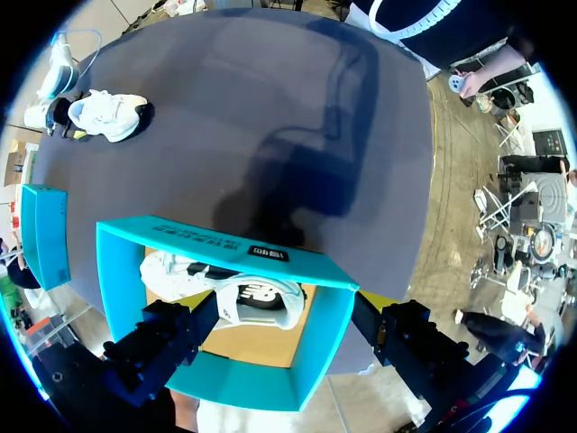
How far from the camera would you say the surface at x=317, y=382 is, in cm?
Roughly 22 centimeters.

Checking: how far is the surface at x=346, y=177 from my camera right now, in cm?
Roughly 34 centimeters.

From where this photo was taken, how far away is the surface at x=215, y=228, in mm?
Roughly 325 millimeters.

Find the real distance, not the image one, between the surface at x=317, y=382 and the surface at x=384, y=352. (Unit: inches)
Roughly 10 inches.

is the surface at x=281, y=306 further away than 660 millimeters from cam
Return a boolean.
False

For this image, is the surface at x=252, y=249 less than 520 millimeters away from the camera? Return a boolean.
True

